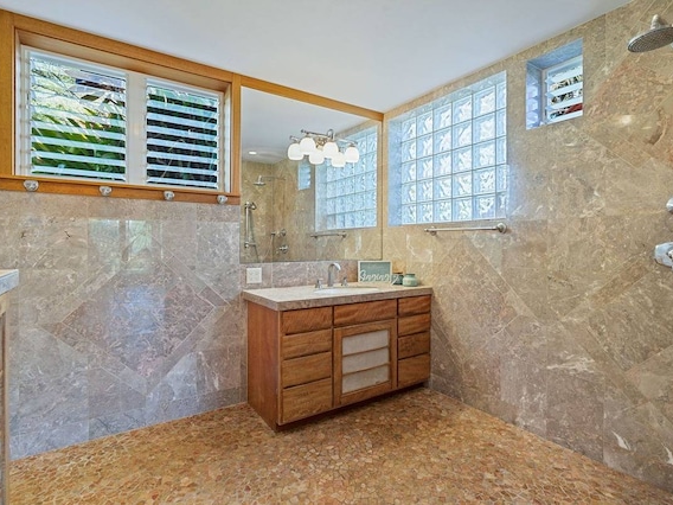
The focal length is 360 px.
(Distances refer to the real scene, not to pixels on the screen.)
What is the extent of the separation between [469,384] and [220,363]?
1.79 meters

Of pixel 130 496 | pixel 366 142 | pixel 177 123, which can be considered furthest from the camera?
pixel 366 142

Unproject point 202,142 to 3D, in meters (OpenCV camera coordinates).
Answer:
(-0.96, -0.78, 2.59)

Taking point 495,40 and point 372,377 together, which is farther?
point 372,377

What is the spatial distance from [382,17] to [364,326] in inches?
73.5

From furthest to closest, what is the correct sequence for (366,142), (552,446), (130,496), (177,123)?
(366,142) > (177,123) > (552,446) > (130,496)

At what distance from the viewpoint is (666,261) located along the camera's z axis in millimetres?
1633

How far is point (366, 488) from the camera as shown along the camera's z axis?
170 cm

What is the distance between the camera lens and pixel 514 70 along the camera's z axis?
228 centimetres

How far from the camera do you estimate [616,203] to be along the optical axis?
1.81m

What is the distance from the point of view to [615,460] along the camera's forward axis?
1814 mm

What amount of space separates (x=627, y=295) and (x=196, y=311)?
8.34 ft

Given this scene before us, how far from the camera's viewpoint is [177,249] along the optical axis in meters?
2.41

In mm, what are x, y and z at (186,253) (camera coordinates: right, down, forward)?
(-1002, 4, 2436)

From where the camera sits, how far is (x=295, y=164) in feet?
9.69

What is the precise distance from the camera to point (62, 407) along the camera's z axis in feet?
6.89

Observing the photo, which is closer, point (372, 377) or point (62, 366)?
point (62, 366)

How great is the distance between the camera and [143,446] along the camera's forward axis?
2.11 m

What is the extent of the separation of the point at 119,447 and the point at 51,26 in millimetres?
2398

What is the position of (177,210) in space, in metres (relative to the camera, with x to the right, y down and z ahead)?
(-1.05, -0.28, 2.40)

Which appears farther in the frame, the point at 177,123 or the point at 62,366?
the point at 177,123

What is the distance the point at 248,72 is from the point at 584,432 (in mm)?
3085

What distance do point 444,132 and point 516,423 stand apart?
2.16 m
